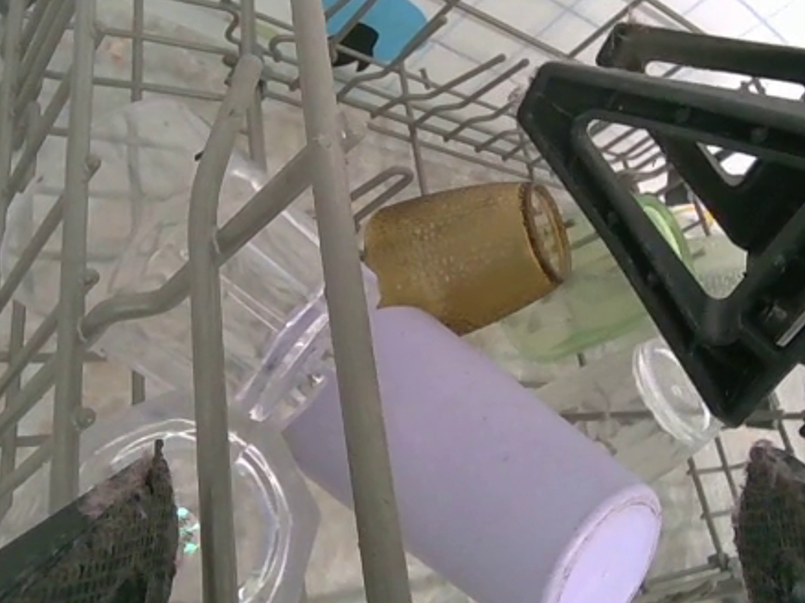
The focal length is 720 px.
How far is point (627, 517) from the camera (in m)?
0.226
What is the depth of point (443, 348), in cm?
27.0
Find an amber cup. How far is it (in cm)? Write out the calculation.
Pixel: (462, 252)
Edges: (450, 190), (486, 327)
Size in the image = √((486 - 450)² + (327 - 190)²) = 142 px
Physical size ≈ 6.8 cm
Distance = focal length × physical size / size in the image = 720 × 6.8 / 142 = 34.5 cm
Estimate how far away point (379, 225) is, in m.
0.333
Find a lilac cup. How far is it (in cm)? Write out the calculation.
Pixel: (471, 478)
Edges: (421, 559), (541, 403)
Size in the image = √((541 - 421)² + (559 - 403)²) = 197 px
Physical size ≈ 6.4 cm
Distance = focal length × physical size / size in the image = 720 × 6.4 / 197 = 23.4 cm
